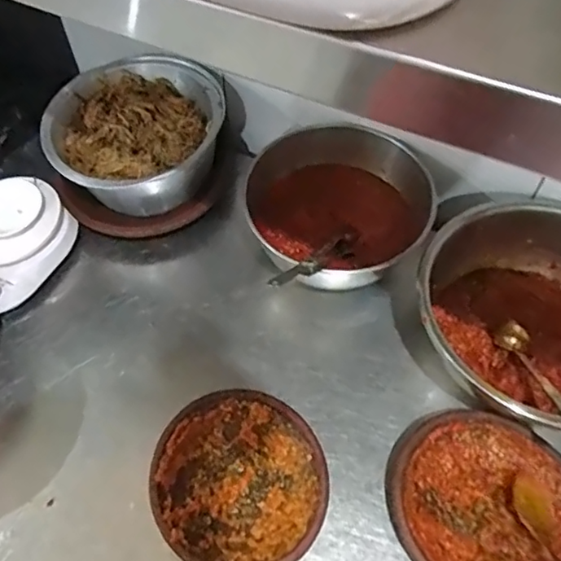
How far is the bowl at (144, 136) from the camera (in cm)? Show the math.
Edges: (39, 129), (222, 129)
Real size ≈ 24.5 cm
Size in the image = 222 − 39 = 183 px
Focal length ≈ 550 px
Distance = focal length × real size ÷ size in the image = 550 × 24.5 ÷ 183 = 73.6 cm
